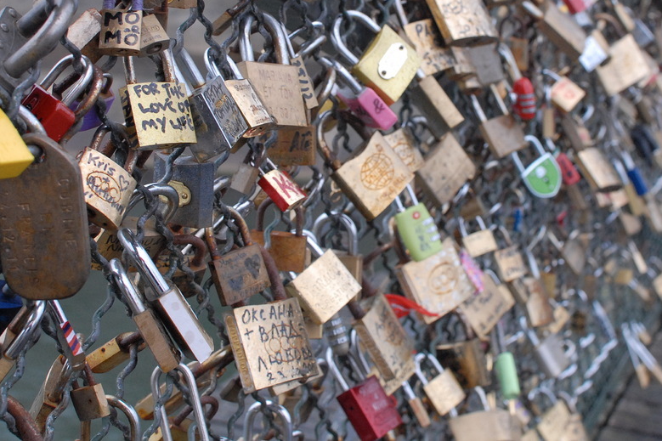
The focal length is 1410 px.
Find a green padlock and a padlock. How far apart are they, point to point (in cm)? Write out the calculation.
Green padlock: at (418, 231), depth: about 93.1 cm
Padlock: at (42, 225), depth: about 63.3 cm
Difference across the image: about 18.0 cm
Depth difference = 93.1 - 63.3 = 29.8 cm
Total distance = sqrt(difference across the image^2 + depth difference^2) = sqrt(18.0^2 + 29.8^2) = 34.8 cm
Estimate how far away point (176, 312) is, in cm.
71.4
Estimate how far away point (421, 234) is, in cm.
93.2
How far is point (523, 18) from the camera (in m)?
1.168
